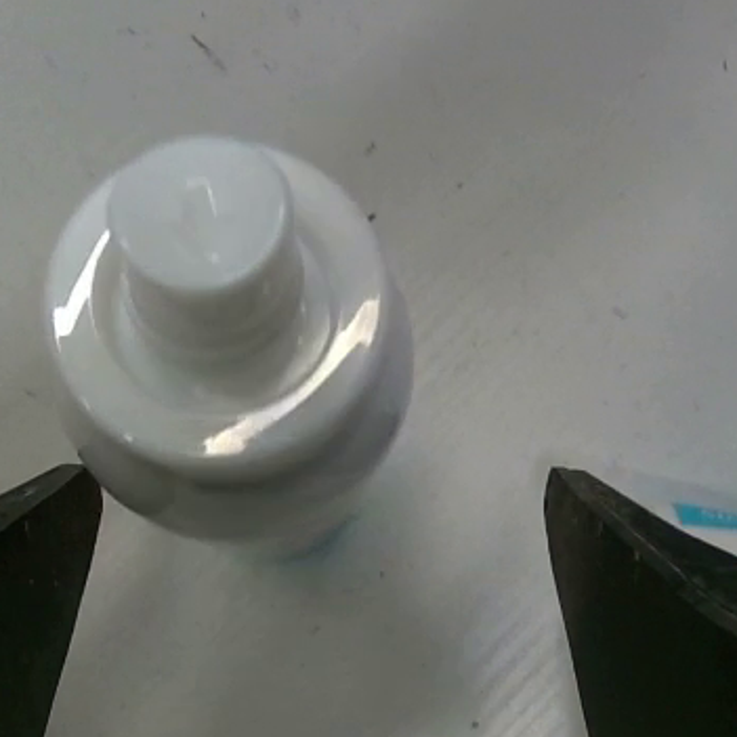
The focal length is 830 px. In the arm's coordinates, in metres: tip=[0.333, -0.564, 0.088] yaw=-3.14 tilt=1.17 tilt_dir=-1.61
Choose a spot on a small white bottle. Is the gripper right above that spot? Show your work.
Small white bottle: pixel (225, 337)
Spot straight below the gripper: (318, 486)
Gap right in the picture ~ -0.011 m
Gap up in the picture ~ -0.001 m
Picture right, in the arm's axes = (cos(yaw), sin(yaw)) = (cos(-3.14), sin(-3.14)) = (-1.000, -0.002)
Picture up, in the arm's axes = (-sin(yaw), cos(yaw)) = (0.002, -1.000)
Move = gap right * picture right + gap up * picture up = -0.011 * (-1.000, -0.002) + (-0.001) * (0.002, -1.000) = (0.011, 0.001) m
Target = tip + move = (0.333, -0.564) + (0.011, 0.001) = (0.344, -0.563) m
Distance to move = sqrt(0.011**2 + 0.001**2) = 0.011 m
Lined up (within 0.02 m)? 0.011 < 0.02, so yes
